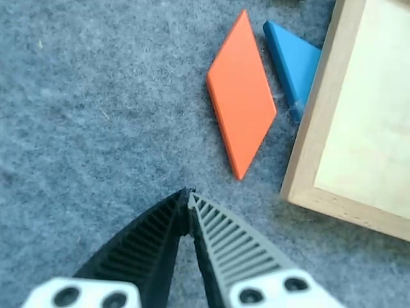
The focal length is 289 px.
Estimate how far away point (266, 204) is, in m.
0.135
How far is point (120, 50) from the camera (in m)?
0.130
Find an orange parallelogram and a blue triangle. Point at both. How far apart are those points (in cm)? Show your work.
Orange parallelogram: pixel (242, 106), depth ≈ 12.6 cm
Blue triangle: pixel (293, 60), depth ≈ 13.0 cm
Gap across the image ≈ 3.1 cm
Depth gap = 13.0 − 12.6 = 0.4 cm
Straight-line distance = √(gap across the image² + depth gap²) = √(3.1² + 0.4²) = 3.1 cm
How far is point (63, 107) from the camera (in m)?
0.126
